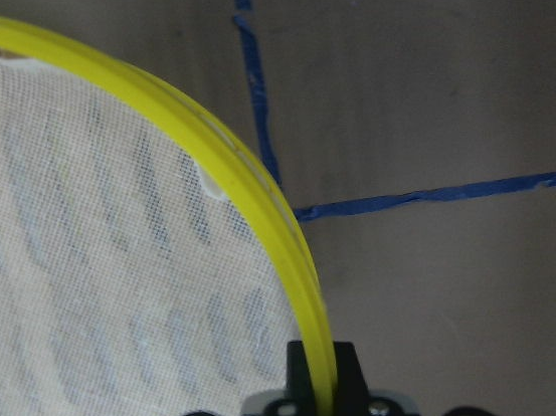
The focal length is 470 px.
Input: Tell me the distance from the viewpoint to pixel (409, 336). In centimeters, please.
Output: 33.5 cm
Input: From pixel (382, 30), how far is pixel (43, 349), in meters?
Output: 0.250 m
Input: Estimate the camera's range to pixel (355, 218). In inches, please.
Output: 12.4 in
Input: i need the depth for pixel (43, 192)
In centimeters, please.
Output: 14.6 cm
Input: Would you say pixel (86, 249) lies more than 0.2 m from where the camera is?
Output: no
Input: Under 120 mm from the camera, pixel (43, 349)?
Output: no
